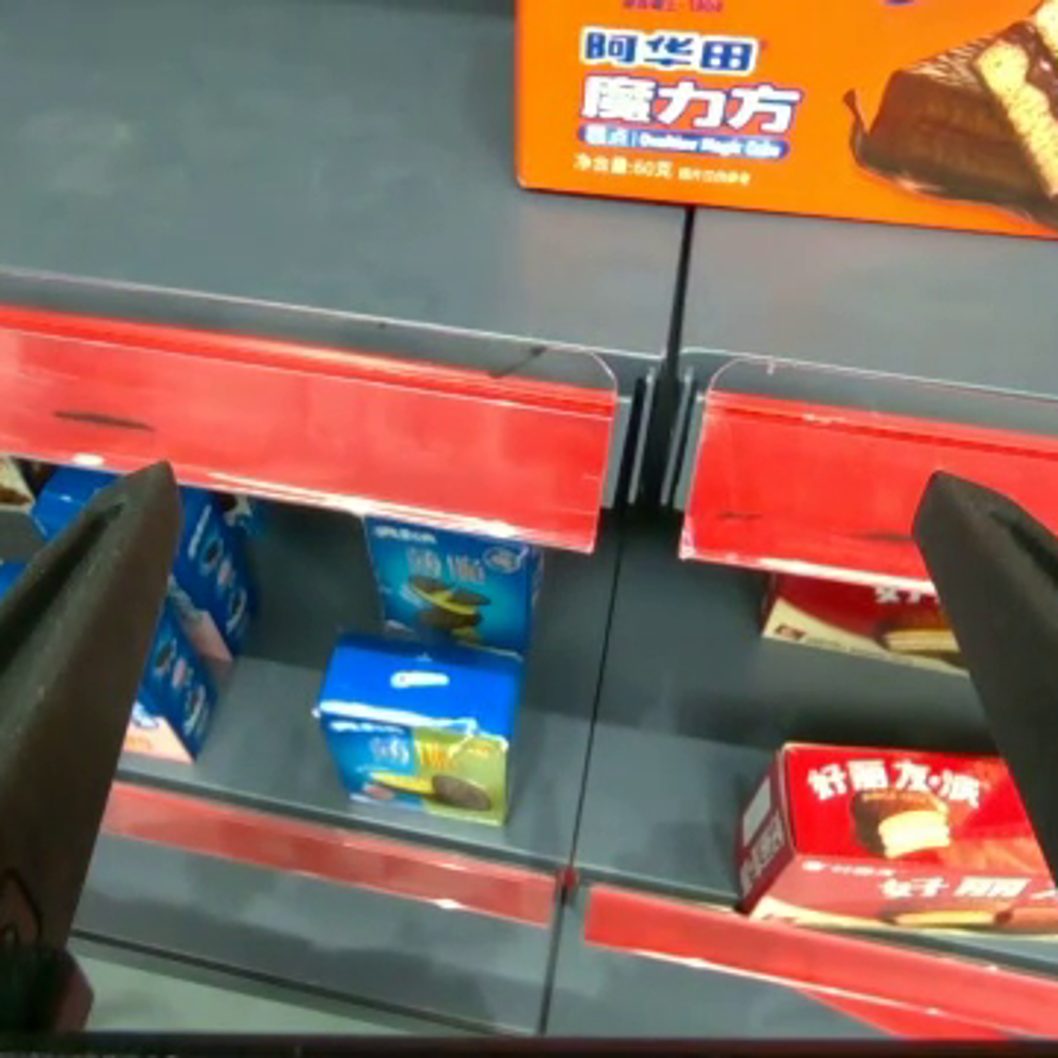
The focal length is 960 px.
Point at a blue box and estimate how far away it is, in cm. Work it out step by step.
Location: (415, 709)
Edge pixels: (320, 717), (510, 738)
Apparent span = sqrt((510 - 320)**2 + (738 - 717)**2) = 191 px
Actual span ~ 9.6 cm
Distance = focal length * actual span / apparent span = 960 * 9.6 / 191 = 48.3 cm
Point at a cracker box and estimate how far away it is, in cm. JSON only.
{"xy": [886, 833], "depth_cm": 45.2}
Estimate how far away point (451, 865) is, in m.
0.567
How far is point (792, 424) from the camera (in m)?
0.209
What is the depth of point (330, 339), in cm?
23.0
